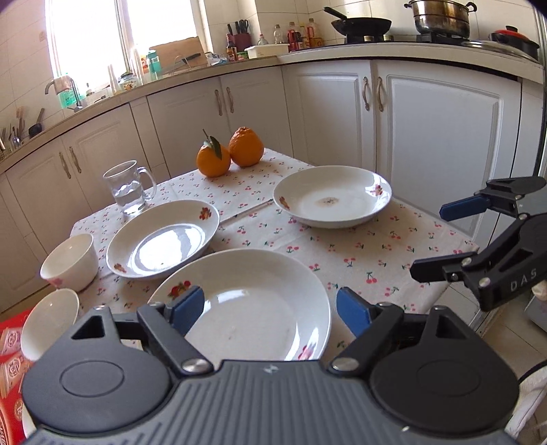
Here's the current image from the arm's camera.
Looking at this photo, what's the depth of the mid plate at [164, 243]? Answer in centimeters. 37.2 centimeters
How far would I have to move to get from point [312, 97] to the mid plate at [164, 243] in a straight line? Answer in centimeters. 112.1 centimeters
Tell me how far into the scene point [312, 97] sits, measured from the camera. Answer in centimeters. 116.3 centimeters
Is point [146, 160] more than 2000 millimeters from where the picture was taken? no
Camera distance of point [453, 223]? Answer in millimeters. 805 millimeters
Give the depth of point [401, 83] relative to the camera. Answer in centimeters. 72.4 centimeters
